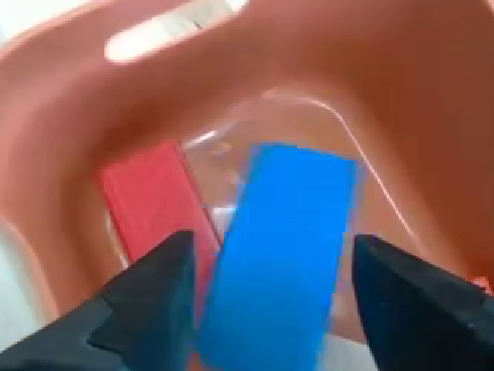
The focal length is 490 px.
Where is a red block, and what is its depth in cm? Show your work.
Pixel: (148, 202)
Edge pixels: (124, 250), (209, 214)
Size in the image = √((209 − 124)² + (250 − 214)²) = 92 px
Physical size ≈ 2.9 cm
Distance = focal length × physical size ÷ size in the image = 490 × 2.9 ÷ 92 = 15.4 cm
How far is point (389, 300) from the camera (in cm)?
8.4
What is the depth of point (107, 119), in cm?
16.0
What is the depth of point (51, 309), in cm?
12.7
